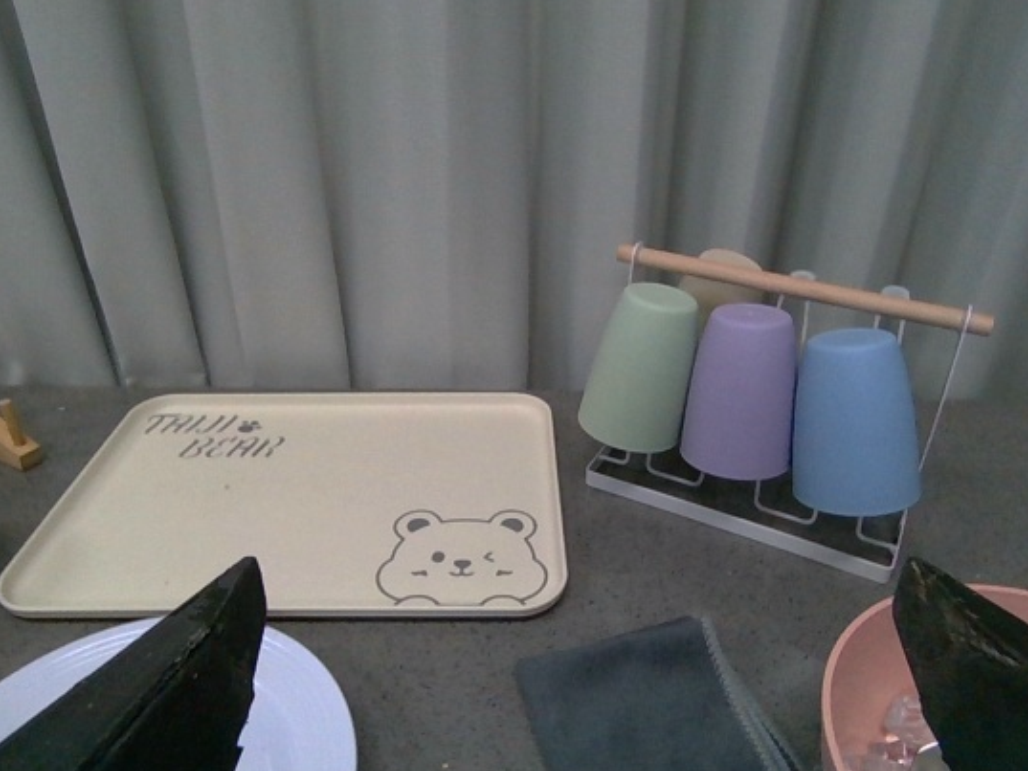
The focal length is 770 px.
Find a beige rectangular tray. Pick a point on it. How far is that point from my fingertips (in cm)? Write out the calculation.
Where the fingertips would meet: at (562, 576), depth ~ 10.0 cm
Beige rectangular tray: at (376, 502), depth ~ 60.9 cm
Ahead = object depth - fingertip depth = 60.9 - 10.0 = 50.9 cm
Right of the fingertips ~ -10.9 cm
Down from the fingertips ~ 5.5 cm
Straight-line distance = sqrt(ahead**2 + right**2 + down**2) = sqrt(50.9**2 + (-10.9)**2 + 5.5**2) = 52.3 cm
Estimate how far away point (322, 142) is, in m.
0.657
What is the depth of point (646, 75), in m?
0.622
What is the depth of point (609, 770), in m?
0.396
